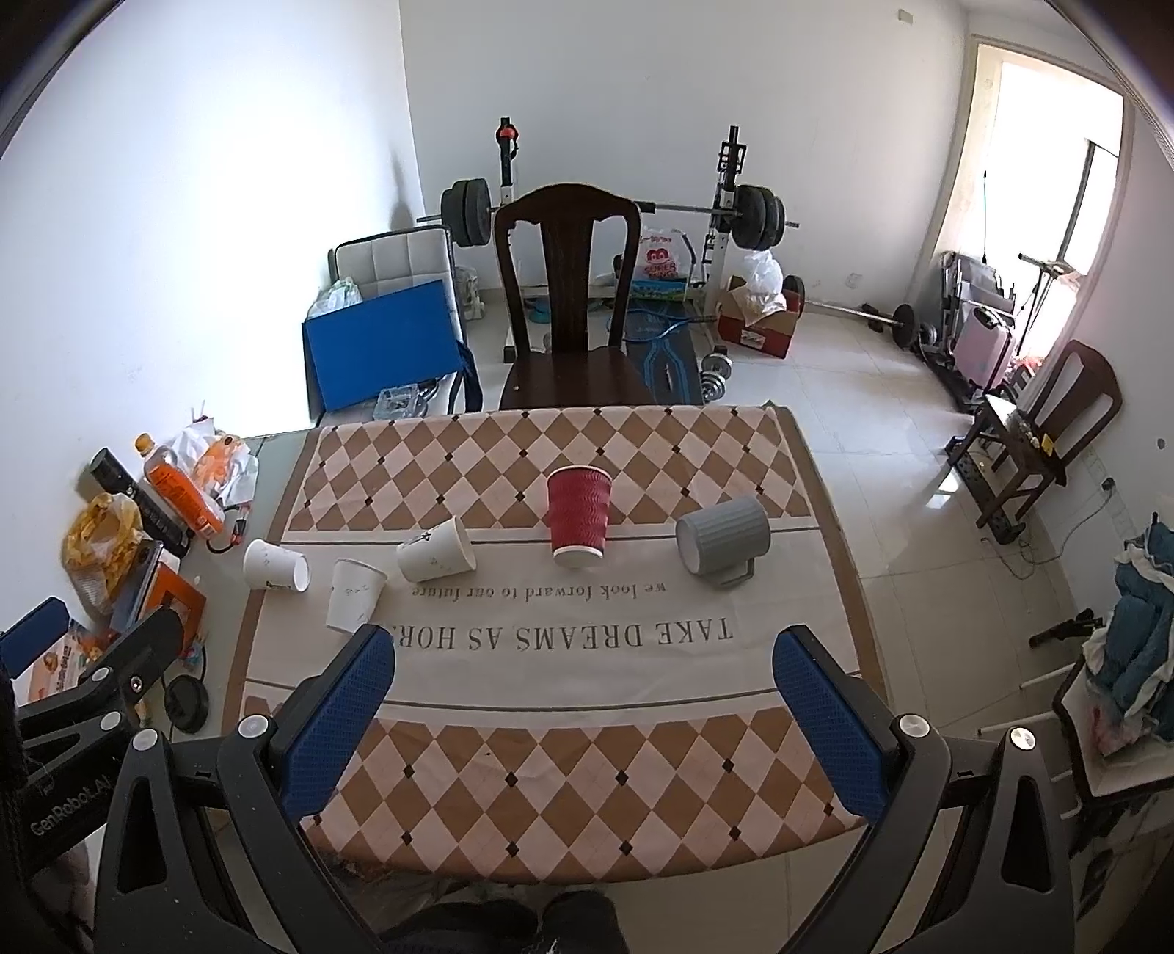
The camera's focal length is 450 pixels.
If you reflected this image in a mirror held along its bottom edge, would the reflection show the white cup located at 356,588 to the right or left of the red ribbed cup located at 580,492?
left
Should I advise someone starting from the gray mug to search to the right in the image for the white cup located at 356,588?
no
